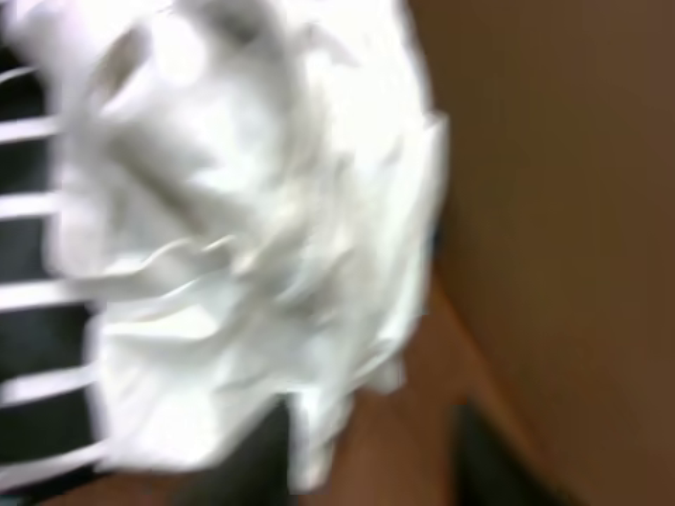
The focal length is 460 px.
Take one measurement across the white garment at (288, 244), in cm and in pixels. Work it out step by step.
True span ≈ 12.9 cm
Edge pixels: (48, 244), (428, 244)
Apparent span = 428 − 48 = 380 px
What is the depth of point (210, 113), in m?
0.130
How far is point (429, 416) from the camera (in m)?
0.371
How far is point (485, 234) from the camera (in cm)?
36.5
